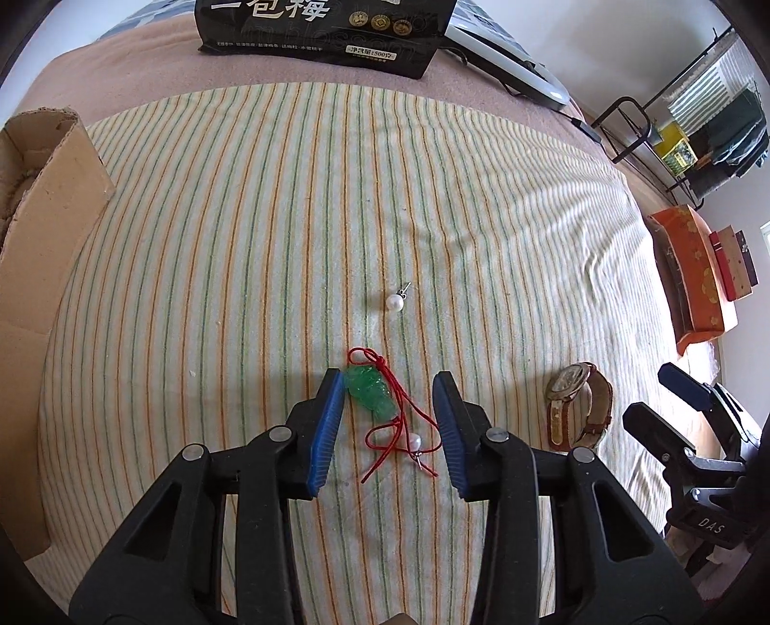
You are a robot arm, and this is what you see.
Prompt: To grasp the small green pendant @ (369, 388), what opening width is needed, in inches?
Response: ~0.6in

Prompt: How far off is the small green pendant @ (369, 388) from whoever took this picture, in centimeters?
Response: ~12.7cm

